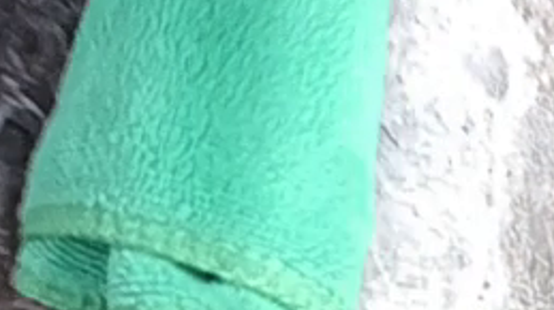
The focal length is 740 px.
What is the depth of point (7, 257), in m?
0.168
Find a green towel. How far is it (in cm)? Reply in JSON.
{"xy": [197, 206], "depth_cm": 10.4}
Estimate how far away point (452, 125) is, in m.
0.197
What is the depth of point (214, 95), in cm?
11.4
